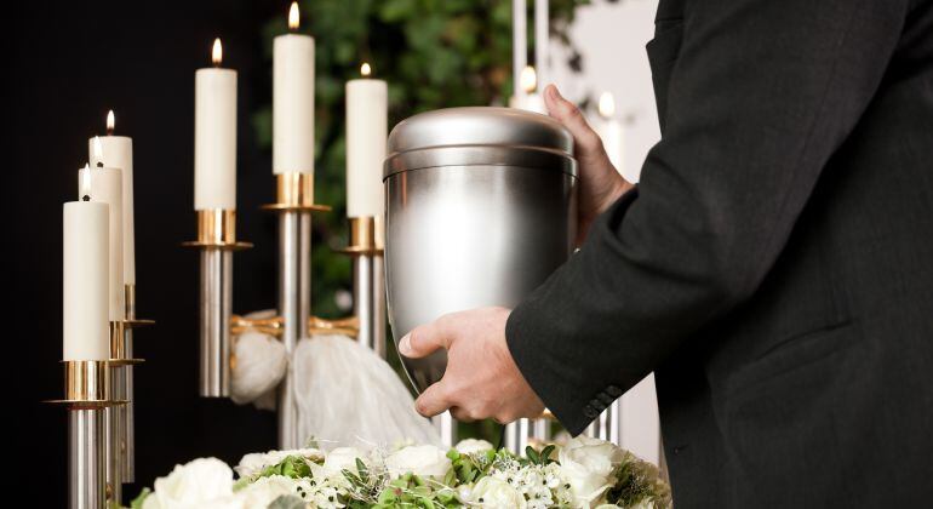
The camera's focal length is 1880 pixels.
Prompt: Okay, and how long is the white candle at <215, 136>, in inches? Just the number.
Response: 8

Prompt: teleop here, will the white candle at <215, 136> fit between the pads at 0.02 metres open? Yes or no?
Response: No

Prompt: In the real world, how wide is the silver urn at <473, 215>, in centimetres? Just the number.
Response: 19

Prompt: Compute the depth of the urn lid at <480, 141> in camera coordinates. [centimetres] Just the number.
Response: 176

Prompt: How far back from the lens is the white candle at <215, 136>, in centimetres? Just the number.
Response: 230

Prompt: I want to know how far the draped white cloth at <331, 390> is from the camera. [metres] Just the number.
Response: 2.31

